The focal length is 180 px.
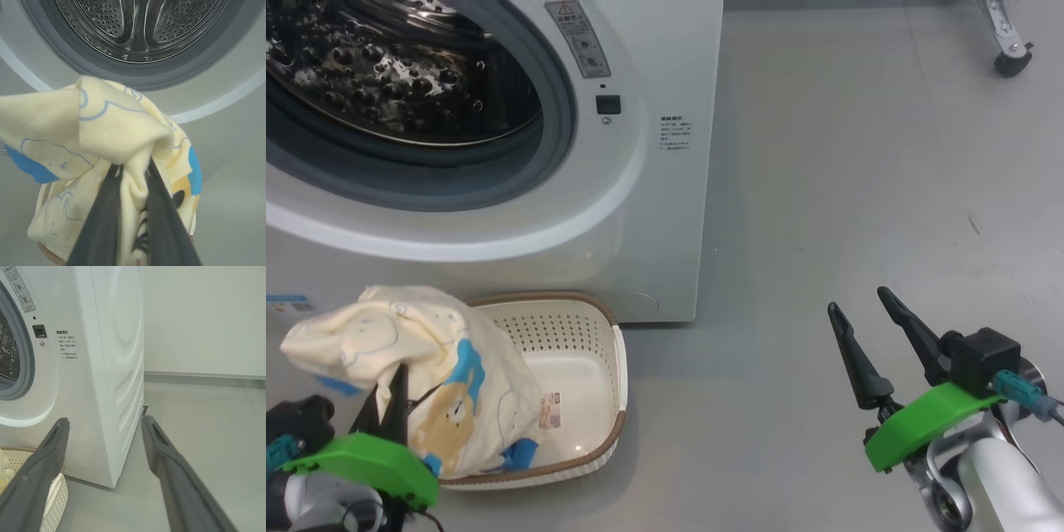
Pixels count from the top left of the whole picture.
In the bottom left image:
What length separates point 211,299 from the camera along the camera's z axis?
2.629ft

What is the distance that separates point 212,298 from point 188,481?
2.979 feet

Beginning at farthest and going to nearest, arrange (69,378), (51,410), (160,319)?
1. (160,319)
2. (51,410)
3. (69,378)

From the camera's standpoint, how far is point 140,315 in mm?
570

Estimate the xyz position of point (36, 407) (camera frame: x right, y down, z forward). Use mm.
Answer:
(-239, 23, 430)

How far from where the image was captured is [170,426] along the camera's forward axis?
797 millimetres

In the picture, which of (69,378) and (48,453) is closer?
(48,453)

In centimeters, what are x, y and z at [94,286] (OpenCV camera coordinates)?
(-5.9, -17.6, 27.5)

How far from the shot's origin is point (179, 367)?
39.15 inches

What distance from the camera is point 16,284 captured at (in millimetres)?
262

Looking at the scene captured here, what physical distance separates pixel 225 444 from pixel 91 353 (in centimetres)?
63.0

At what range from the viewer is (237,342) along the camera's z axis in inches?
34.90

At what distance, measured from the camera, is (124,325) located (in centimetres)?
43.4

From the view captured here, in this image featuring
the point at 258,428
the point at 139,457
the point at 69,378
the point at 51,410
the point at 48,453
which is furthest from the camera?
the point at 258,428

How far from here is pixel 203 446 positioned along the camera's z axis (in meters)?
0.706

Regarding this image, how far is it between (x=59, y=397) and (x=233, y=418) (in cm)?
74.4

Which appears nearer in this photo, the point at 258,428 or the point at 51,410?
the point at 51,410

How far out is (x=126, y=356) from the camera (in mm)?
488

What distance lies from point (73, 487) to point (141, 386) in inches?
17.52

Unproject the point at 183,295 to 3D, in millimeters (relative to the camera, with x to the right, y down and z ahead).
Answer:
(213, -440, 804)

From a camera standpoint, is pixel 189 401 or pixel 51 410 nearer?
pixel 51 410

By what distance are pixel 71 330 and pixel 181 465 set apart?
26.0cm

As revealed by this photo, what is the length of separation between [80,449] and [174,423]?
0.472 metres
